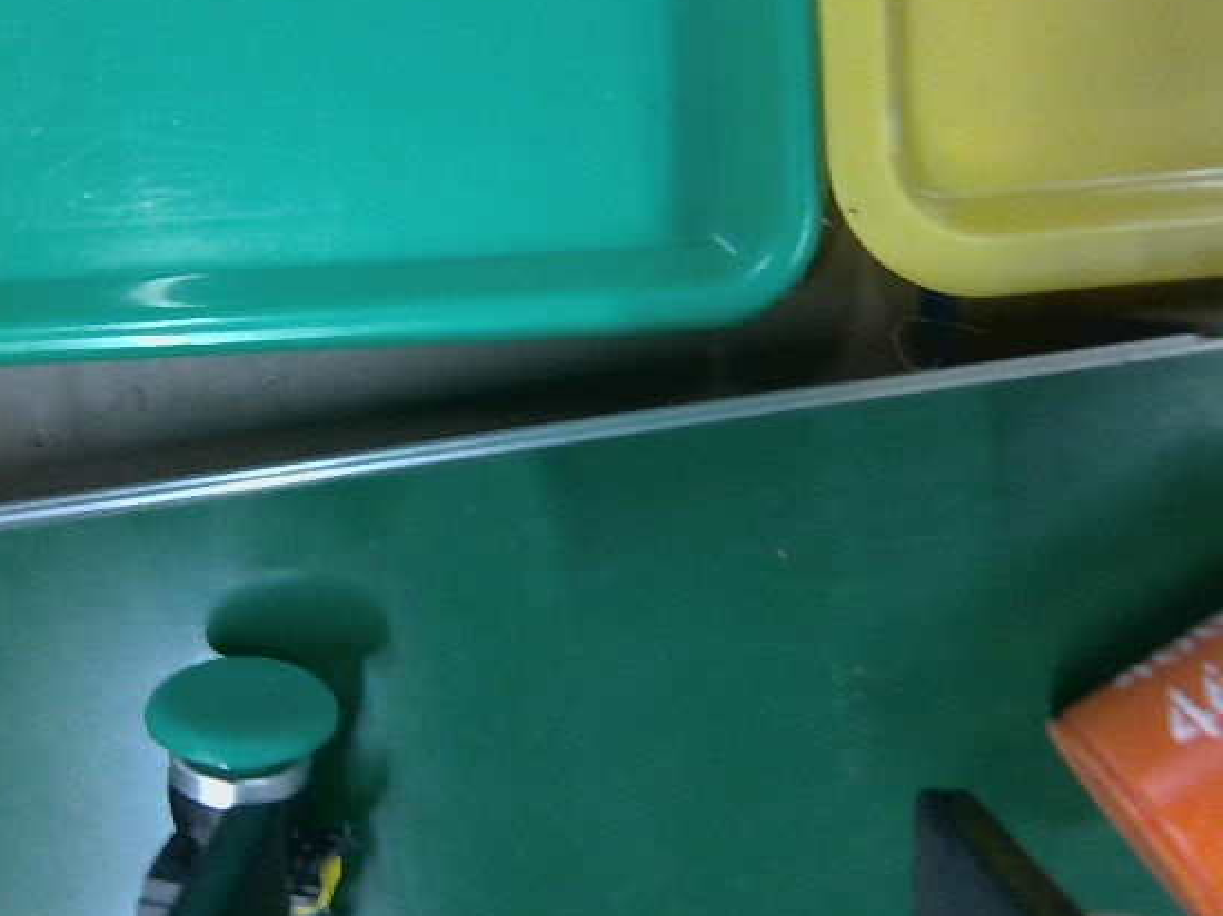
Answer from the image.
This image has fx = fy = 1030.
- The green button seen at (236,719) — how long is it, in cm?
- 3.8 cm
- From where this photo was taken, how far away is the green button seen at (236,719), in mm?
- 207 mm
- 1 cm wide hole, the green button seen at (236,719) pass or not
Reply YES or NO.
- NO
